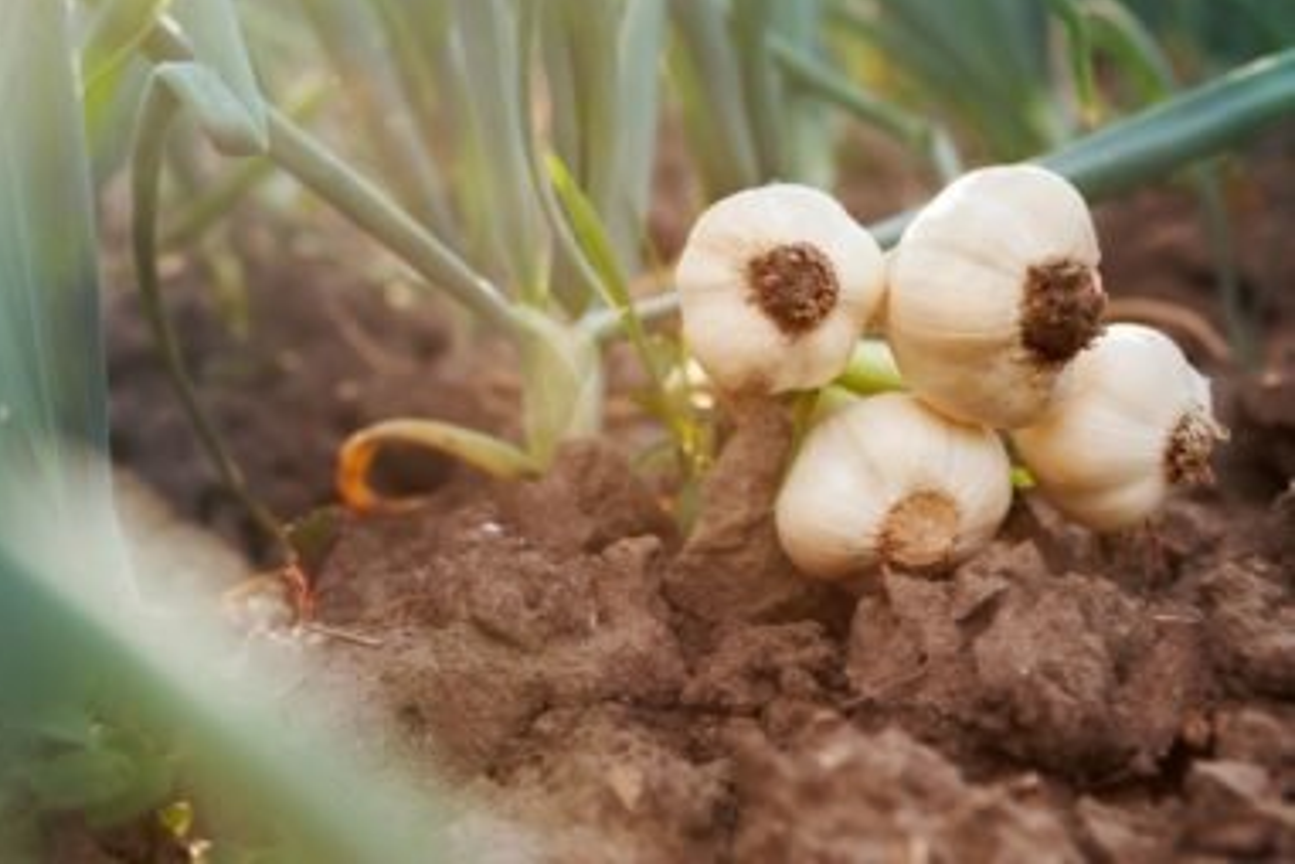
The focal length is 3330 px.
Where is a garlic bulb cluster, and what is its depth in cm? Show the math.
Position in the image: (950, 375)
Opposite edges: (678, 287), (1208, 450)
Span in the image = sqrt((1208 - 678)**2 + (450 - 287)**2) = 554 px
True span ~ 11.7 cm
Depth = focal length * true span / span in the image = 3330 * 11.7 / 554 = 70.3 cm
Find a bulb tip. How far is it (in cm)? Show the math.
Position in the image: (1062, 311)
Opposite edges: (1051, 365), (1072, 260)
Span in the image = sqrt((1072 - 1051)**2 + (365 - 260)**2) = 107 px
True span ~ 2.2 cm
Depth = focal length * true span / span in the image = 3330 * 2.2 / 107 = 68.5 cm
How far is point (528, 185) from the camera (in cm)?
79.4
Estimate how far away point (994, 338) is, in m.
0.688
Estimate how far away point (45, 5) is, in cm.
66.6
